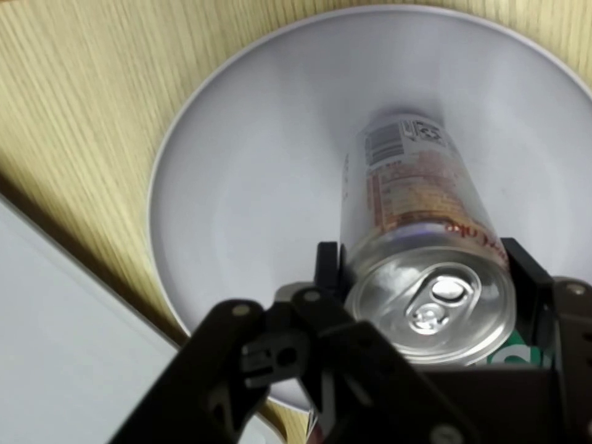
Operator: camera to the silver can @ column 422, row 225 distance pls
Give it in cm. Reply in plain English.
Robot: The estimated depth of the silver can @ column 422, row 225 from the camera is 13 cm.
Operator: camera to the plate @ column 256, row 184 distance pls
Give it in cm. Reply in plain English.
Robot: The estimated depth of the plate @ column 256, row 184 from the camera is 25 cm.
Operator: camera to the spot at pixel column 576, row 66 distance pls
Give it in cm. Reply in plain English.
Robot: The estimated depth of the spot at pixel column 576, row 66 from the camera is 20 cm.
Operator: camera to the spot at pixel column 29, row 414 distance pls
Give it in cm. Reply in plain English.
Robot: The estimated depth of the spot at pixel column 29, row 414 from the camera is 38 cm.
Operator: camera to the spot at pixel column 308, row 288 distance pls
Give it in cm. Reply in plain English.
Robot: The estimated depth of the spot at pixel column 308, row 288 from the camera is 13 cm.
